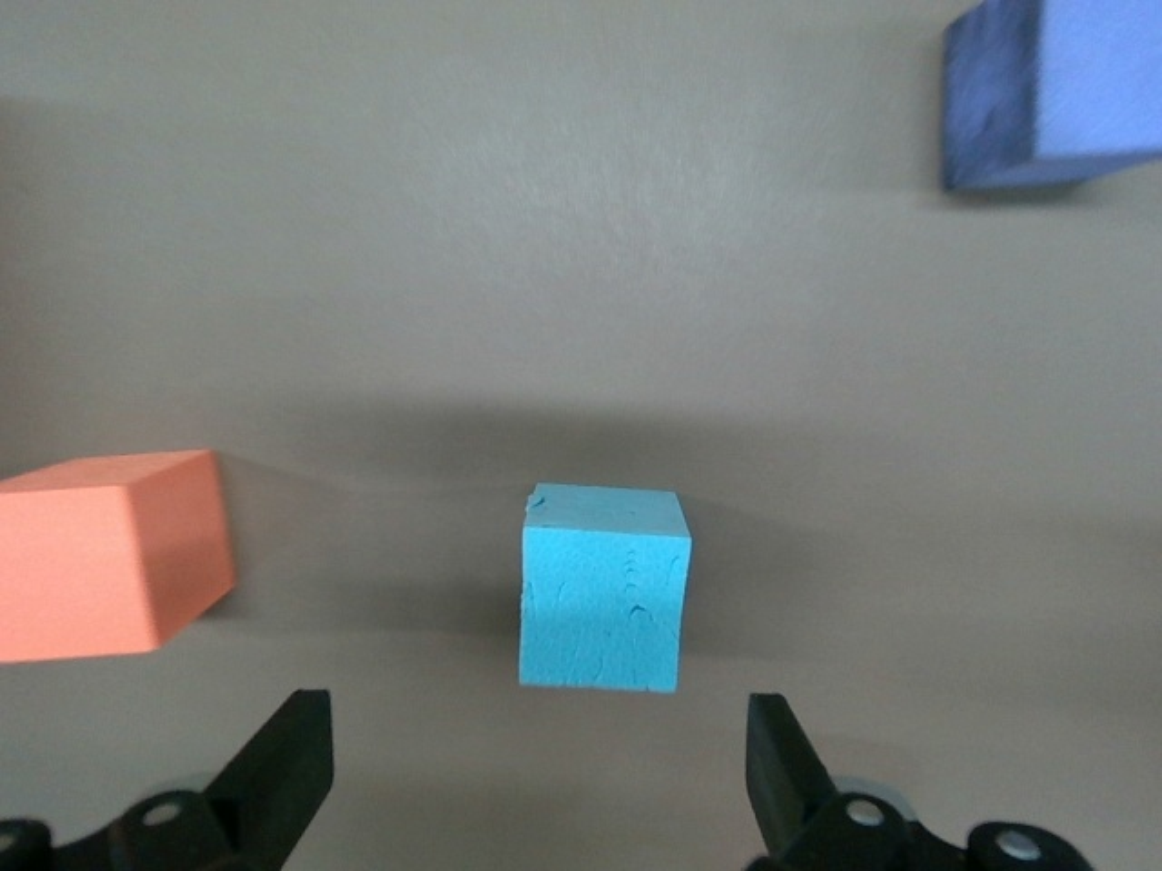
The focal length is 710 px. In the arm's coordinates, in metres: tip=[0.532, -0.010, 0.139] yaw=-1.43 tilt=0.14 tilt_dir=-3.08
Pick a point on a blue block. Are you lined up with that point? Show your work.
Blue block: at (607, 548)
Where the gripper would land: (559, 567)
Offset right in the picture: about 0.017 m
Offset up in the picture: about 0.006 m
Picture right, in the arm's axes = (cos(yaw), sin(yaw)) = (cos(-1.43), sin(-1.43)) = (0.140, -0.990)
Picture up, in the arm's axes = (-sin(yaw), cos(yaw)) = (0.990, 0.140)
Move = offset right * picture right + offset up * picture up = 0.017 * (0.140, -0.990) + 0.006 * (0.990, 0.140) = (0.008, -0.016) m
Goal = tip + move = (0.532, -0.010) + (0.008, -0.016) = (0.540, -0.026) m
Length of the move = sqrt(0.008^2 + (-0.016)^2) = 0.018 m
Lined up (within 0.02 m)? 0.018 < 0.02, so yes
